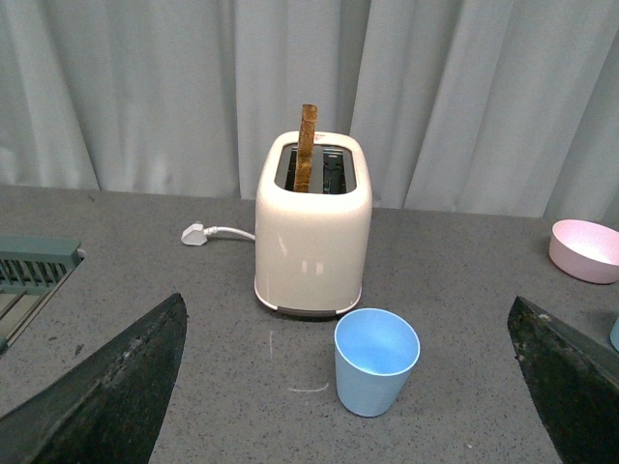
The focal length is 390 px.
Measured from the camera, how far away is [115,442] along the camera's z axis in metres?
0.07

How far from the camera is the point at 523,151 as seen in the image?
0.65m

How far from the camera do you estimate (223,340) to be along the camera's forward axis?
44.5 centimetres

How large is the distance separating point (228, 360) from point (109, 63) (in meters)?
0.51

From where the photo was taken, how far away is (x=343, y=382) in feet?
1.17

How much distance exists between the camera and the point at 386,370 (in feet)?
1.31

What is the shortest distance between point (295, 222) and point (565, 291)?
0.42m

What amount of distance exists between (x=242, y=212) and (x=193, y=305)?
0.797 ft

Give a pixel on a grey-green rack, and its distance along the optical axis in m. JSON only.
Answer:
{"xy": [29, 271], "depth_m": 0.581}

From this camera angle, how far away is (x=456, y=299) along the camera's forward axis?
0.53m

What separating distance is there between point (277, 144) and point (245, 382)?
29.4cm

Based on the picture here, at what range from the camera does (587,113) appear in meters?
0.64

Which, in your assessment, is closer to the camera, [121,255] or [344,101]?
[121,255]

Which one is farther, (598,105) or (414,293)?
(598,105)

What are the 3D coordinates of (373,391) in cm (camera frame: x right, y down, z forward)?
(5.7, 13.6, 33.9)

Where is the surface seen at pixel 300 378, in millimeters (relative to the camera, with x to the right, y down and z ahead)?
(-9, 150, 410)

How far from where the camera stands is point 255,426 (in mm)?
362

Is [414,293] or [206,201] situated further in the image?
[206,201]
